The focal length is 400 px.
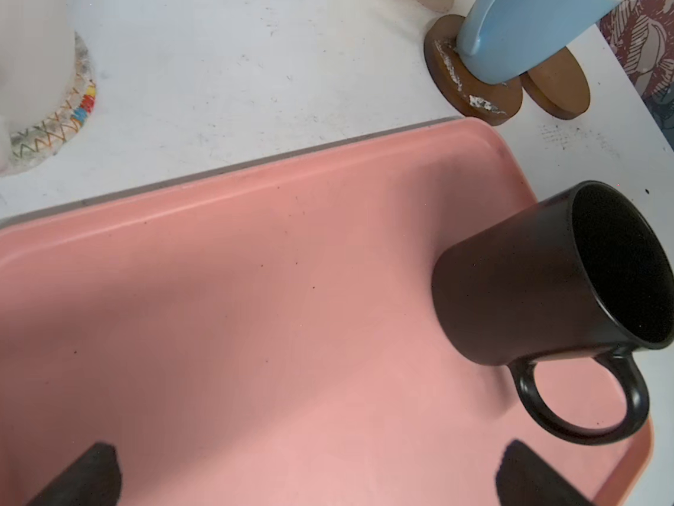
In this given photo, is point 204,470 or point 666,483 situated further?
point 666,483

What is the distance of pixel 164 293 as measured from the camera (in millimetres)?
190

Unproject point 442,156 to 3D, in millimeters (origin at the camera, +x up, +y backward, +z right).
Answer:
(73, -322, 82)

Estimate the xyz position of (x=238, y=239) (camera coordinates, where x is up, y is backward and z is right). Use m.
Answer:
(0.007, -0.217, -0.056)

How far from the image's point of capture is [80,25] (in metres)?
0.211

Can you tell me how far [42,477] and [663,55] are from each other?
0.781 metres

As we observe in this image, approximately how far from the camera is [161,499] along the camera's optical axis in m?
0.167

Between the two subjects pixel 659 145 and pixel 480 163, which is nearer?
pixel 480 163

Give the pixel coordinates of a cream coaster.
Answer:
(48, 132)

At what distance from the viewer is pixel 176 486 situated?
17.1 cm

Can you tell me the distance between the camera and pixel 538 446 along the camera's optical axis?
278mm

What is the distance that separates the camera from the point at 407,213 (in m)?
0.286

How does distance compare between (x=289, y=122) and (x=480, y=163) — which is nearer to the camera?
(x=289, y=122)

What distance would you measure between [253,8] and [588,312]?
0.274 meters

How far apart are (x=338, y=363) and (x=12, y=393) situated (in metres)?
0.149

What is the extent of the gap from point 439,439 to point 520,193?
8.06 inches

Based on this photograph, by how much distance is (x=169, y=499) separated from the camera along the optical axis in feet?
0.553

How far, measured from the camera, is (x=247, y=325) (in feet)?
0.676
